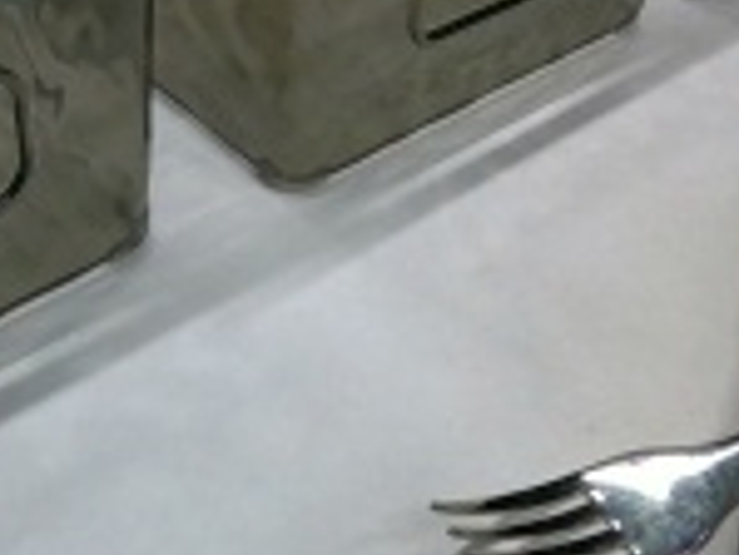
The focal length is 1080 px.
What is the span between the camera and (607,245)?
269mm

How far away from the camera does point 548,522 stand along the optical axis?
20.6cm

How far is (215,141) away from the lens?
278mm

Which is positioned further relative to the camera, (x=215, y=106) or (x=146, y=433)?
(x=215, y=106)

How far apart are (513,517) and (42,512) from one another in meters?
0.09

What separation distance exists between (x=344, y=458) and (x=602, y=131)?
13.7 cm

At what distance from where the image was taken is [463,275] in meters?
0.25

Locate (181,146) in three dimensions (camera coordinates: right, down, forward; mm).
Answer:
(-49, -33, 274)

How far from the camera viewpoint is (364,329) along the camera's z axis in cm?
23.7

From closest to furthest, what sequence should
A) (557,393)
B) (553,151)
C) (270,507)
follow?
(270,507)
(557,393)
(553,151)

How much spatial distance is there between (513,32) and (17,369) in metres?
0.16

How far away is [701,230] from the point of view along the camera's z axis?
27.9cm

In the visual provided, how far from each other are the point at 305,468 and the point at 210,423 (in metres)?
0.02

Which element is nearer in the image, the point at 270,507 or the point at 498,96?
the point at 270,507

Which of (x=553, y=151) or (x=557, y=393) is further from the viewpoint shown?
(x=553, y=151)

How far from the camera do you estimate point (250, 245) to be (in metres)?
0.25

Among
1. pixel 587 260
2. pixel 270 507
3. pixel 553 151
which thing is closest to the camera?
pixel 270 507

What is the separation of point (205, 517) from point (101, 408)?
1.30 inches

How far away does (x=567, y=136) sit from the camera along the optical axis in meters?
0.30

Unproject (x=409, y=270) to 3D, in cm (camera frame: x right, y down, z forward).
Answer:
(0.9, -0.1, 25.3)

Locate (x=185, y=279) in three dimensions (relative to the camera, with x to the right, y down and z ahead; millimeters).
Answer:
(-42, 1, 240)

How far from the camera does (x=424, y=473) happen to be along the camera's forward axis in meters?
0.21

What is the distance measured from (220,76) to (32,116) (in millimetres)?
73
